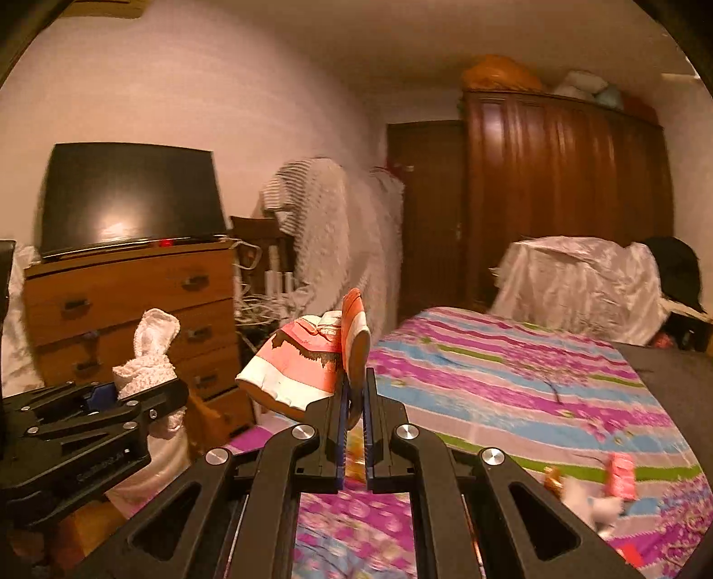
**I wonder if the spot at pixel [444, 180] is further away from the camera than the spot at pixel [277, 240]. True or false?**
True

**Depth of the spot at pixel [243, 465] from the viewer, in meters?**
Approximately 0.06 meters

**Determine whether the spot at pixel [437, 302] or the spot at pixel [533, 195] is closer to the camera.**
The spot at pixel [533, 195]

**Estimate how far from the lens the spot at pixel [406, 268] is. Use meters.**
Approximately 2.72 meters

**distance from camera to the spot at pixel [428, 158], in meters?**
Approximately 2.53 meters

